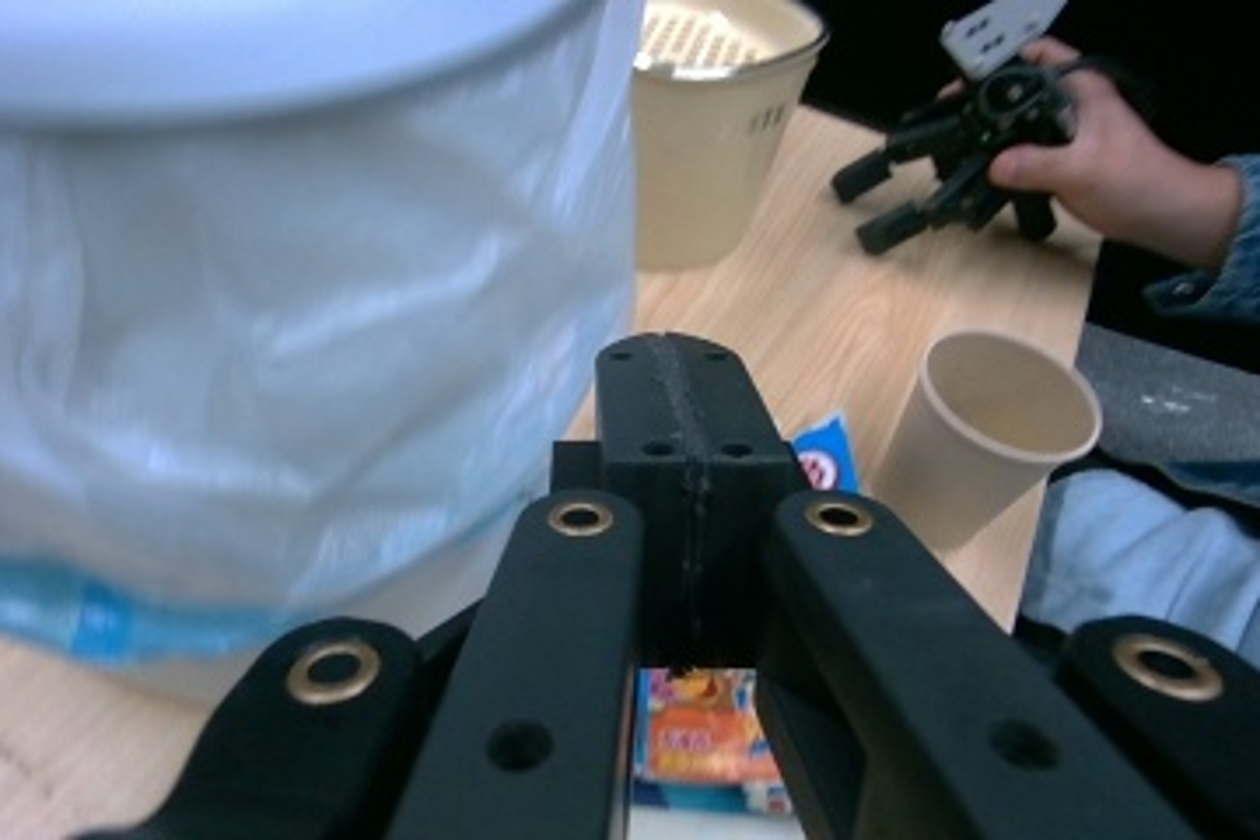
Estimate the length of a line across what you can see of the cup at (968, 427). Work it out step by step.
Actual span ~ 6.3 cm
Endpoints: (919, 378), (1027, 487)
Apparent span = sqrt((1027 - 919)**2 + (487 - 378)**2) = 153 px
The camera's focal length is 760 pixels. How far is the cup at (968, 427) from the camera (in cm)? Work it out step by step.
Distance from the camera = focal length * actual span / apparent span = 760 * 6.3 / 153 = 31.3 cm
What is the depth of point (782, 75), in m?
0.393
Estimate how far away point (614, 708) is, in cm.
5.4
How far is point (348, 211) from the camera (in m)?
0.110
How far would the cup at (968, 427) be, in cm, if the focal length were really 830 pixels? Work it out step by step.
Distance from the camera = focal length * actual span / apparent span = 830 * 6.3 / 153 = 34.2 cm
